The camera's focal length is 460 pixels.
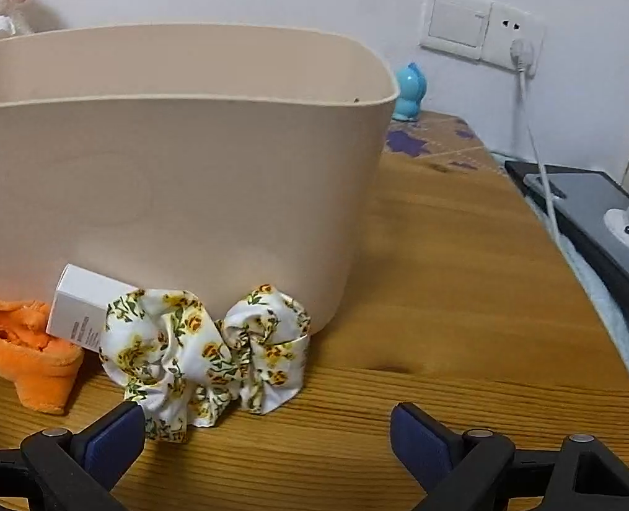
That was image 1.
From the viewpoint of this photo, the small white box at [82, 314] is 15.8 centimeters away.
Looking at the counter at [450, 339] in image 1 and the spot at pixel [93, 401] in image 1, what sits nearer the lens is the spot at pixel [93, 401] in image 1.
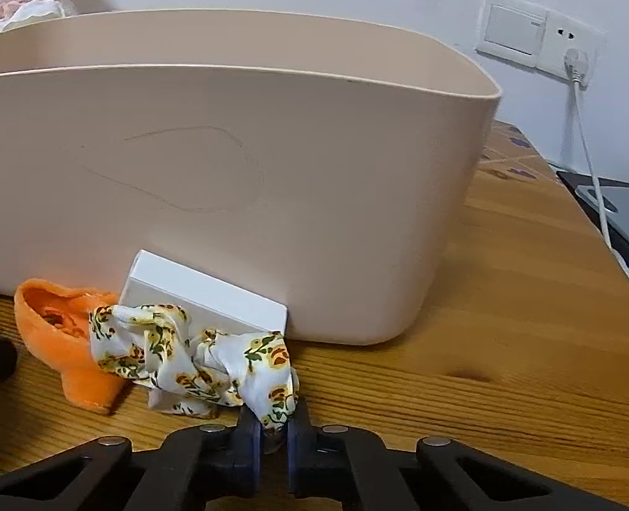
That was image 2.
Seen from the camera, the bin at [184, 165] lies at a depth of 13.9 centimeters.
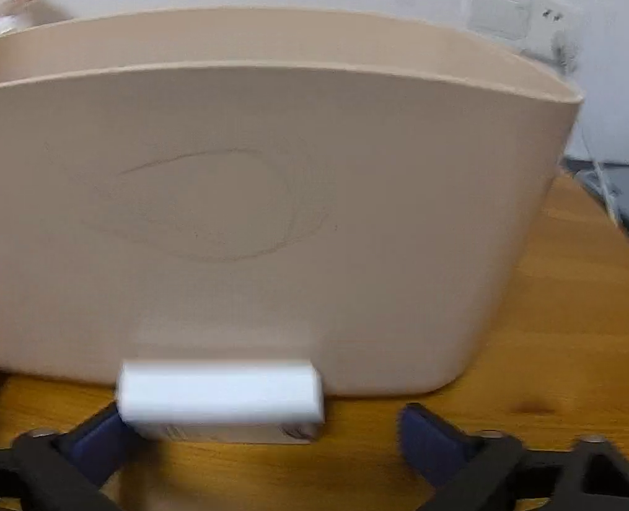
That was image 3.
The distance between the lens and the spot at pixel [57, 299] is 11.8 centimeters.
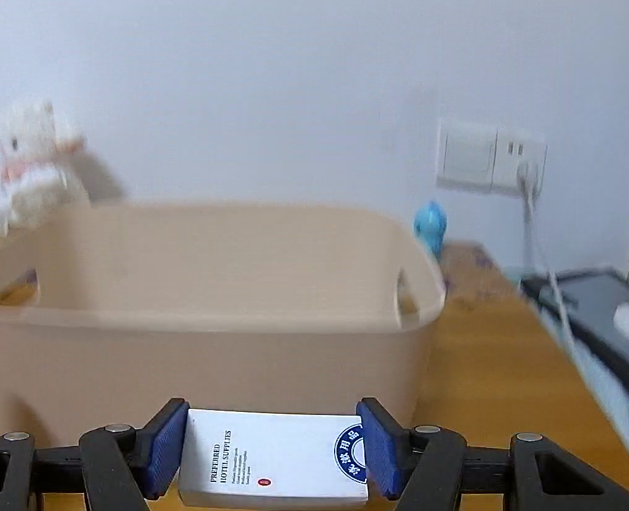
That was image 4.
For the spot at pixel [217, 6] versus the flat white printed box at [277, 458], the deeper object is the spot at pixel [217, 6].
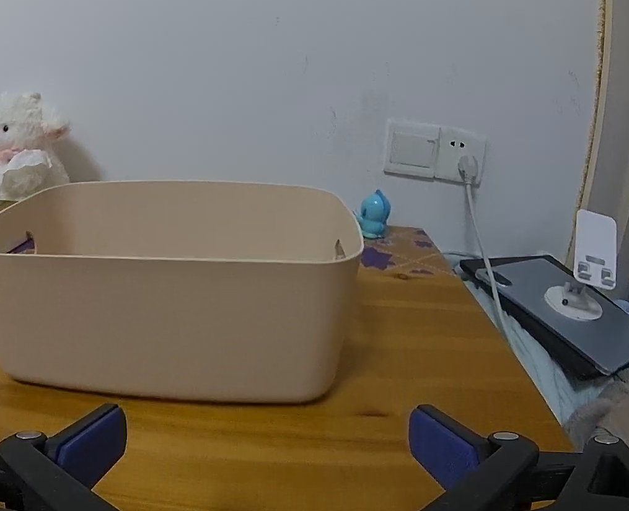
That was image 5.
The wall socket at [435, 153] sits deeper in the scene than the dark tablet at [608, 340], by 18.8 centimeters.
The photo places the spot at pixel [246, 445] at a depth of 28.3 centimeters.
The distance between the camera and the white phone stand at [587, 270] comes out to 55.1 centimeters.
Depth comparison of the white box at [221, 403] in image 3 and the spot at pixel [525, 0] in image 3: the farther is the spot at pixel [525, 0] in image 3.
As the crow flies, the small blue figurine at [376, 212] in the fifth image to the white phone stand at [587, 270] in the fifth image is 31.4 centimeters.
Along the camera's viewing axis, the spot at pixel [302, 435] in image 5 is 29.7 centimeters out.
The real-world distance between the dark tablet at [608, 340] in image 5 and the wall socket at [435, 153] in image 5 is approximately 39.2 centimeters.
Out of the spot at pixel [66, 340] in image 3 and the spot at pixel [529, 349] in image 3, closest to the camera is the spot at pixel [66, 340] in image 3.
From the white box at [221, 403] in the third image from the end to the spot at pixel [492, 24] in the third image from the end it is 55.8 centimeters.
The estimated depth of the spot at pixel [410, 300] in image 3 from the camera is 12.6 centimeters.
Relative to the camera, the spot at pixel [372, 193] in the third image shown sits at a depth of 10.4 centimeters.
